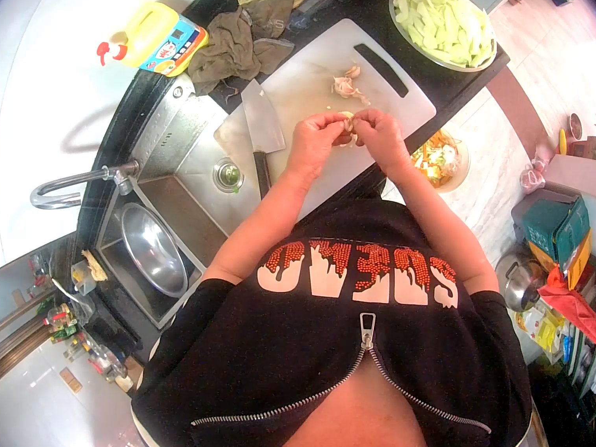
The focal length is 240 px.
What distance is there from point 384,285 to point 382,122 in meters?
0.243

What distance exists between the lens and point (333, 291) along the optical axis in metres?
0.213

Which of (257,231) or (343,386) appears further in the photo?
(257,231)

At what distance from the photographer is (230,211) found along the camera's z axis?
75.5 cm

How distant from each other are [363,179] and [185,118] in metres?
0.500

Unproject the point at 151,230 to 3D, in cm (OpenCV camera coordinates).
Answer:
(-58.8, 2.6, 84.7)

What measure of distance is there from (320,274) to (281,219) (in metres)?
0.137

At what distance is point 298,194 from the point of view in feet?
1.149

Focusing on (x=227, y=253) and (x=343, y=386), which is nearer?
(x=343, y=386)

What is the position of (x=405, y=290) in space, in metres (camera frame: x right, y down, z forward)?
(0.101, 0.062, 0.205)

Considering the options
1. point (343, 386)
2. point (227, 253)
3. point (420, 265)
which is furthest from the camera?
point (227, 253)

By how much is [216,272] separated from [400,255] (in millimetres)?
248

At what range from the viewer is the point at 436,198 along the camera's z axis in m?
0.306

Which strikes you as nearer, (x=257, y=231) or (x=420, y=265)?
(x=420, y=265)

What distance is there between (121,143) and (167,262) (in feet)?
1.560

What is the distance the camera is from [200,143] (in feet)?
2.378

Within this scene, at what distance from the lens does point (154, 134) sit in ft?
1.804

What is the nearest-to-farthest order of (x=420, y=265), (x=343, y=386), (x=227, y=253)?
(x=343, y=386) → (x=420, y=265) → (x=227, y=253)

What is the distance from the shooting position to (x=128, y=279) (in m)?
0.815

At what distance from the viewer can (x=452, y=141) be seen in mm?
849

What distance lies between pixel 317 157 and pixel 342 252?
0.155 metres

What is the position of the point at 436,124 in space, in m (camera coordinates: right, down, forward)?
(0.280, -0.198, 0.400)

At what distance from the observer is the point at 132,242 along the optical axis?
79.7 cm
